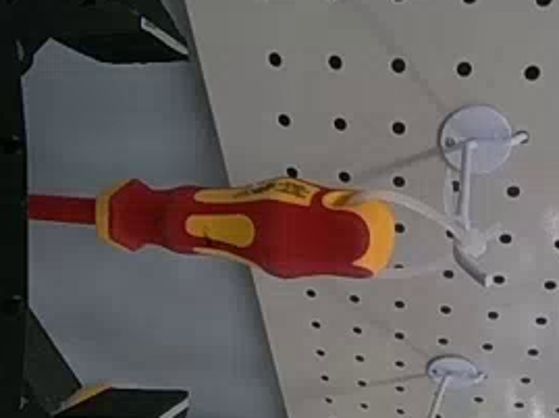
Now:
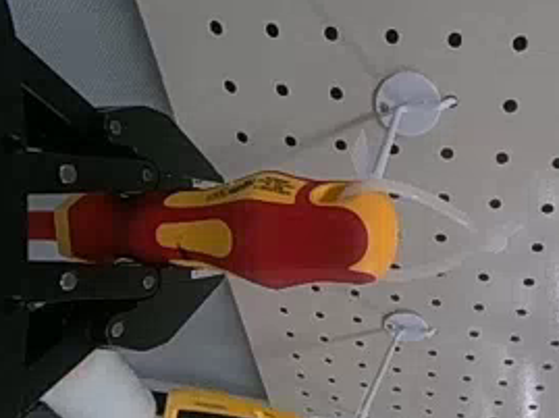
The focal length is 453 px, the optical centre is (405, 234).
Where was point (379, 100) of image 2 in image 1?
[444, 136]
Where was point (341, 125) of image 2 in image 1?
[402, 161]
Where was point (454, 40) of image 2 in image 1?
[531, 73]
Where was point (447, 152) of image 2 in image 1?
[513, 190]
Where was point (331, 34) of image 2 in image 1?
[398, 66]
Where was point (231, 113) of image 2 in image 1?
[284, 147]
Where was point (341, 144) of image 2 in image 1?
[400, 181]
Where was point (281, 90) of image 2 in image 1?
[339, 124]
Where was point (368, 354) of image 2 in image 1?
[408, 400]
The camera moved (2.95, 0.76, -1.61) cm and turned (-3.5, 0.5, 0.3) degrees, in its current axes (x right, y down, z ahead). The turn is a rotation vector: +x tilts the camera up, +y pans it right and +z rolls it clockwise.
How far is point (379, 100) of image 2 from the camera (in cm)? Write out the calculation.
In image 1: (444, 136)
Lens distortion: small
With the camera's turn undone = (444, 136) rotated by (3.5, -0.5, -0.3) degrees = (440, 106)
Parallax in x = 440 − 379 = 61 px
Pixels from centre = 440 − 405 = 35 px
Depth = (focal length × move right − pixels from centre × move ahead) / parallax = (453 × 2.95 − 35 × (-1.61)) / 61 = (1336.35 − (-56.35)) / 61 = 1392.7 / 61 = 22.8 cm
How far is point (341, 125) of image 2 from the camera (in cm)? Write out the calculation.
In image 1: (402, 161)
Lens distortion: small
With the camera's turn undone = (402, 161) rotated by (3.5, -0.5, -0.3) degrees = (398, 132)
Parallax in x = 398 − 341 = 57 px
Pixels from centre = 398 − 405 = -7 px
Depth = (focal length × move right − pixels from centre × move ahead) / parallax = (453 × 2.95 − (-7) × (-1.61)) / 57 = (1336.35 − 11.27) / 57 = 1325.08 / 57 = 23.2 cm
